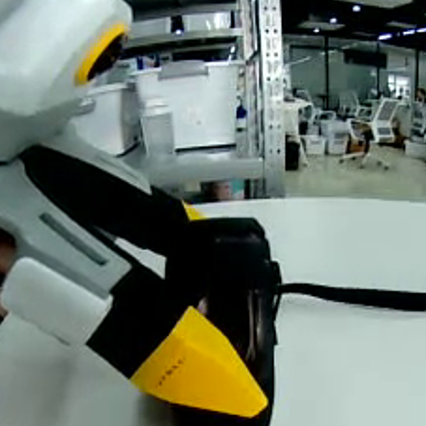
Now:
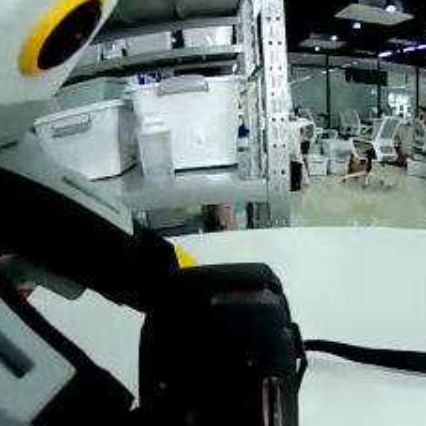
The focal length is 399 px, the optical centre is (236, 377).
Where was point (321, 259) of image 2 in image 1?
[315, 226]
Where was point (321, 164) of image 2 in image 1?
[319, 144]
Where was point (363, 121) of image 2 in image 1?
[361, 102]
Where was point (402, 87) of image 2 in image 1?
[402, 69]
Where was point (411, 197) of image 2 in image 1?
[409, 178]
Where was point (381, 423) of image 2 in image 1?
[350, 341]
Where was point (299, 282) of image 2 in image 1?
[291, 245]
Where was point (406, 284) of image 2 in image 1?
[381, 245]
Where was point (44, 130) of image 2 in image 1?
hidden
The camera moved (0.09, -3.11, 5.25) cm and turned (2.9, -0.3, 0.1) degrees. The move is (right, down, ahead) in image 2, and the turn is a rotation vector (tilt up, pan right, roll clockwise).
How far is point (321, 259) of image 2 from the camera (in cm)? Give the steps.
Same point in image 1: (315, 226)
Lens distortion: too large to triangulate
Estimated depth ≈ 33.3 cm
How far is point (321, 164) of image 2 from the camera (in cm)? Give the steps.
Same point in image 1: (319, 144)
Lens distortion: too large to triangulate
Estimated depth ≈ 377.3 cm
